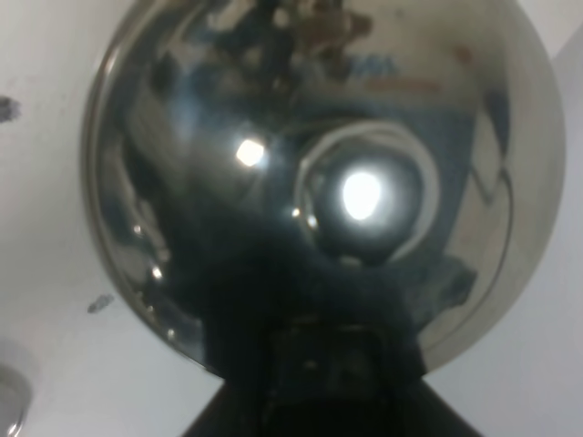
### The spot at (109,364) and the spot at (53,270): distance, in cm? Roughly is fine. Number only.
9

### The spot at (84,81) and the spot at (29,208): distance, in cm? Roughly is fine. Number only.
5

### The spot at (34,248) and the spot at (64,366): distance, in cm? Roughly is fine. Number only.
8

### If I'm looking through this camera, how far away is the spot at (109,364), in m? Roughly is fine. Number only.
0.30

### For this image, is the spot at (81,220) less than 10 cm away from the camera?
No

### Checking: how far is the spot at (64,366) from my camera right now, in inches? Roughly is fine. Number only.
11

